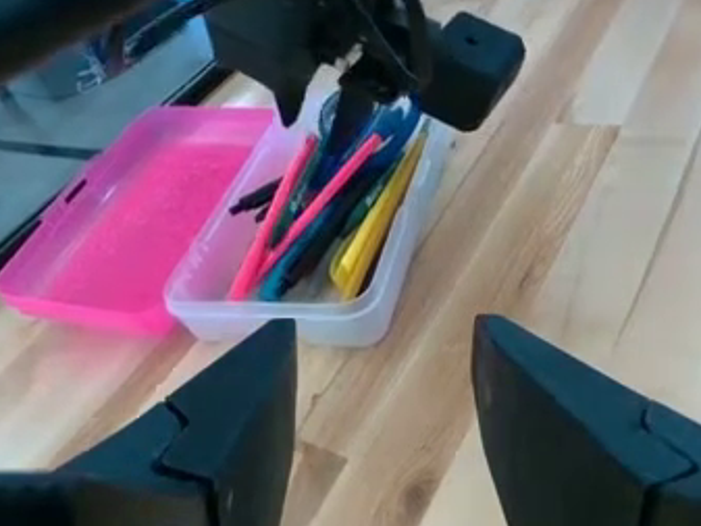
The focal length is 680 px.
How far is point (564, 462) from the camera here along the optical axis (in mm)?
75

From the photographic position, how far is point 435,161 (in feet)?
1.36

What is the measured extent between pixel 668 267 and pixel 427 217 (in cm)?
14.0

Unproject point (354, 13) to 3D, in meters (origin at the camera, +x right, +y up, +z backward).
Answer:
(0.002, 0.102, -0.272)

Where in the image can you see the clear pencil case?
[304,277]

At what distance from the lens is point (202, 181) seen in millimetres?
524

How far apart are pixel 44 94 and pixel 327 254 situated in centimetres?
373.0

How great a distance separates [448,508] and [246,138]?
1.158ft

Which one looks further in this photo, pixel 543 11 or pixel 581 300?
pixel 543 11

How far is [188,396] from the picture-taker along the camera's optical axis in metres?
0.08

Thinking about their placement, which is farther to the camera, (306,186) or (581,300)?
(306,186)

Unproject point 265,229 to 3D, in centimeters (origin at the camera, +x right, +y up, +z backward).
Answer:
(-5.2, 2.0, -40.8)

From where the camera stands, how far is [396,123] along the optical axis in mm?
429

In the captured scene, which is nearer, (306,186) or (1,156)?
(306,186)

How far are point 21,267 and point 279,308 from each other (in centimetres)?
21.7

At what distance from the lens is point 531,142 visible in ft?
1.43

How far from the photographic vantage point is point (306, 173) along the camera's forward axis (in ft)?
1.40

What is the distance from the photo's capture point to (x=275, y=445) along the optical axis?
85 millimetres
